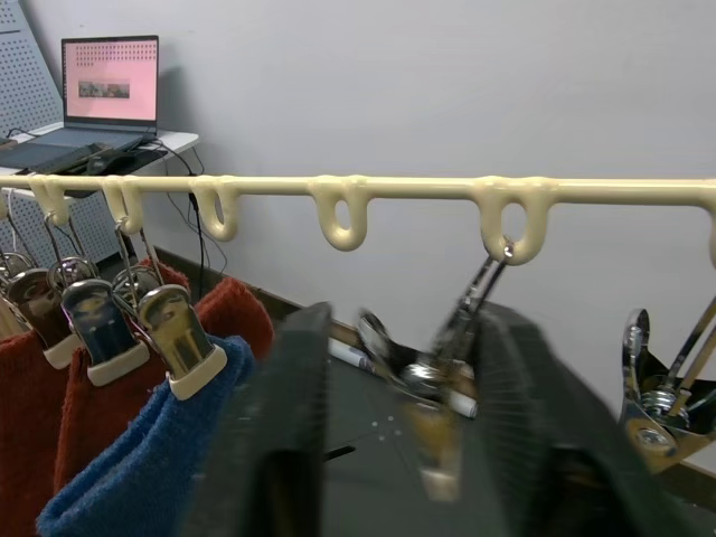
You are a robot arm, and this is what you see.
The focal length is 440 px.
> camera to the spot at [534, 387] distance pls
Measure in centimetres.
7.1 centimetres
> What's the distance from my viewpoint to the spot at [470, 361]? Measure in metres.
0.095 metres
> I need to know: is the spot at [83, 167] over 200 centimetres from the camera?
No
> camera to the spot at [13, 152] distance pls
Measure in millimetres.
1012 millimetres
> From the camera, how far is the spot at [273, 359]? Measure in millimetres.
79 millimetres
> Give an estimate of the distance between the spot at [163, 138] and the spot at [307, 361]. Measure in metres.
1.149 metres
